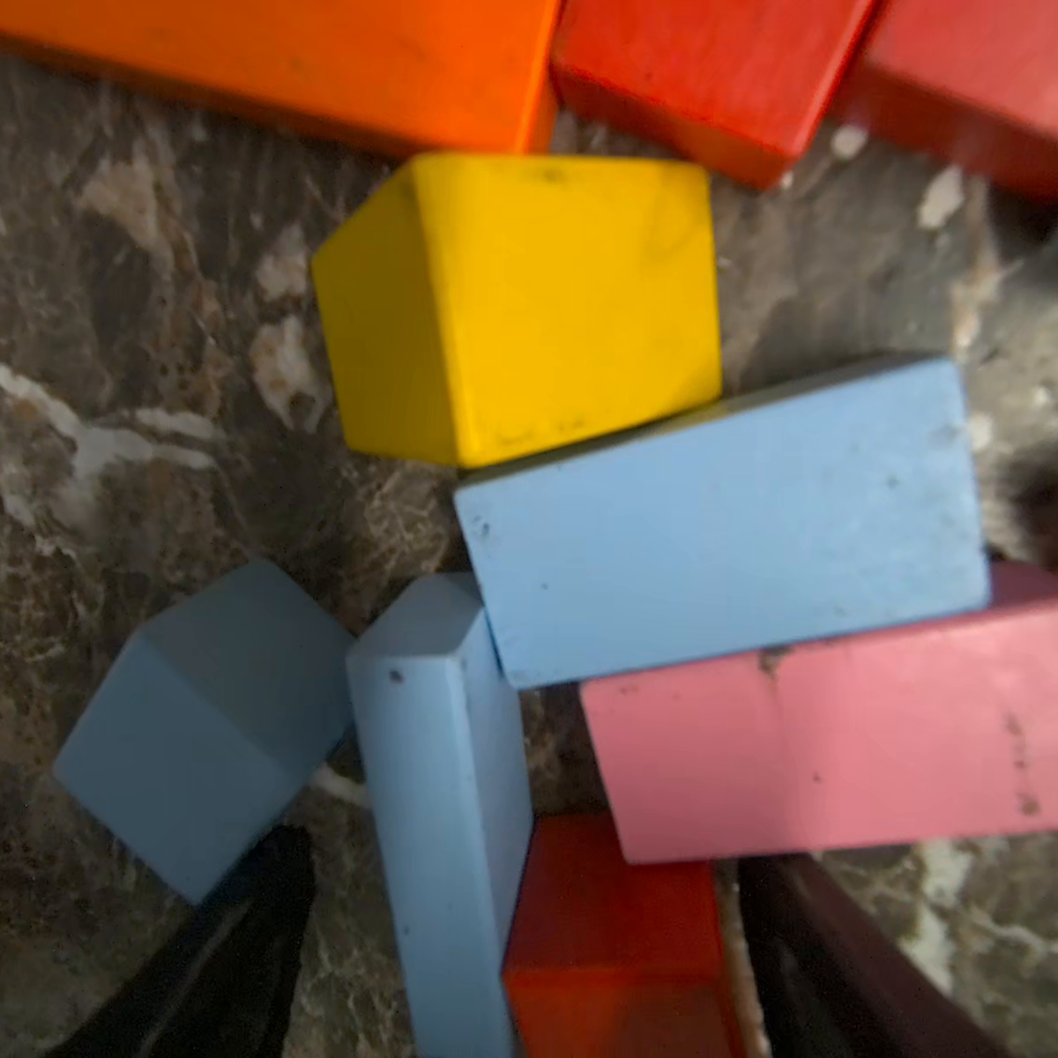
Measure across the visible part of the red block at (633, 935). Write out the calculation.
True span: about 2.7 cm
Edges: (512, 935), (721, 935)
Span in the image = 721 - 512 = 209 px
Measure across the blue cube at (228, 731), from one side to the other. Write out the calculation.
True span: about 2.9 cm
Edges: (129, 639), (297, 795)
Span in the image = sqrt((297 - 129)^2 + (795 - 639)^2) = 229 px
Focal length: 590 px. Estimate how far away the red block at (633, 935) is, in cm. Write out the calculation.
Distance from the camera = focal length * true span / span in the image = 590 * 2.7 / 209 = 7.6 cm
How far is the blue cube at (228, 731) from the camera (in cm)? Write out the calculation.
Distance from the camera = focal length * true span / span in the image = 590 * 2.9 / 229 = 7.5 cm
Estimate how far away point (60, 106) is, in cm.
9.3
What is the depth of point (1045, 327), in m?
0.07
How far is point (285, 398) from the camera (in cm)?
9.7
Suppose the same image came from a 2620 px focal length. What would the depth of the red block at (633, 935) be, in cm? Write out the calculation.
Distance from the camera = focal length * true span / span in the image = 2620 * 2.7 / 209 = 33.8 cm
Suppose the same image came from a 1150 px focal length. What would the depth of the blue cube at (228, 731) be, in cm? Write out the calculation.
Distance from the camera = focal length * true span / span in the image = 1150 * 2.9 / 229 = 14.6 cm
